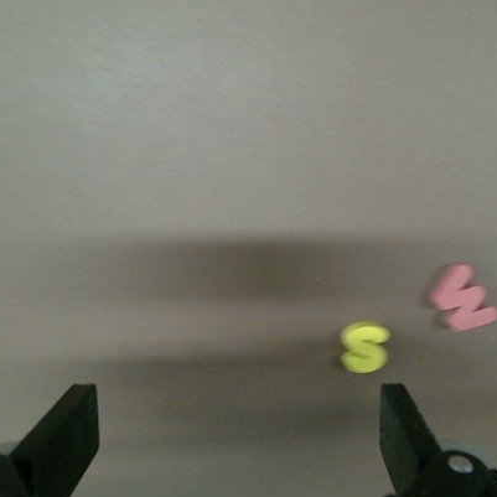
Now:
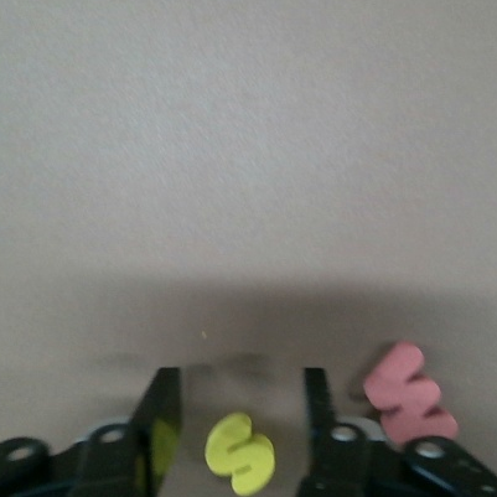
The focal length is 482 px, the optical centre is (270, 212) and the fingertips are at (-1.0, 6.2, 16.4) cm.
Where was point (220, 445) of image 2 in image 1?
[347, 343]
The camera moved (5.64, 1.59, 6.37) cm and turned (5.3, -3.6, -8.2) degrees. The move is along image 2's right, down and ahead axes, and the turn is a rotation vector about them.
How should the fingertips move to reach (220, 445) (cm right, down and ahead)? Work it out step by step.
Match in image 1: (347, 343)
Lens distortion: small
With the camera's turn undone = (347, 343) rotated by (-5.3, 3.6, 8.2) degrees = (358, 406)
Disparity in x = 358 − 220 = 138 px
Pixels from centre = 358 − 270 = 88 px
Depth = (focal length × move right − pixels from centre × move ahead) ÷ disparity = (482 × 5.64 − 88 × 6.37) ÷ 138 = (2718.48 − 560.56) ÷ 138 = 2157.92 ÷ 138 = 15.6 cm
Right of the camera = (x − centre x) × depth ÷ focal length = (220 − 270) × 15.6 ÷ 482 = -1.6 cm
Down from the camera = (y − centre y) × depth ÷ focal length = (445 − 212) × 15.6 ÷ 482 = 7.5 cm
Offset = (right, down, depth) − fingertips = (-1.6, 7.5, 15.6) − (-1.0, 6.2, 16.4) = (-0.6, 1.3, -0.8) cm
Between the fingers? maybe
